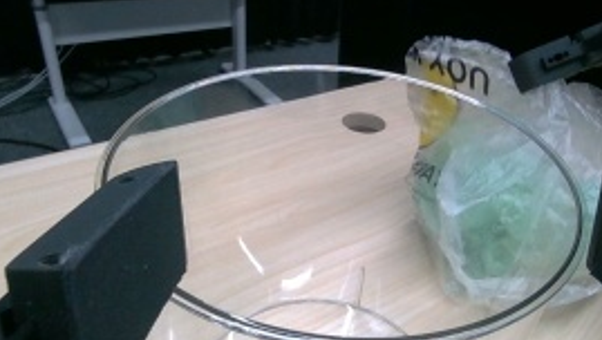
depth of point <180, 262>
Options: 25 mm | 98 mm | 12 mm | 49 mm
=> 98 mm
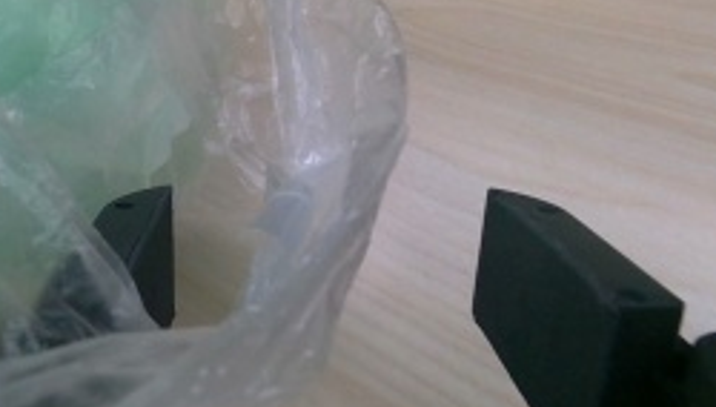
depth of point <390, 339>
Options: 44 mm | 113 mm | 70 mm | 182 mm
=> 182 mm
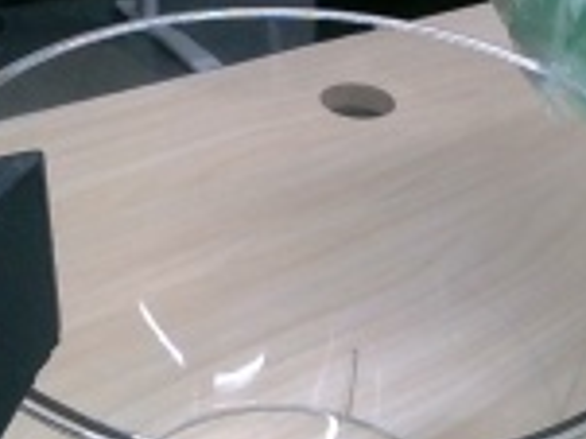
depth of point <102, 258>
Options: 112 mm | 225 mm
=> 225 mm
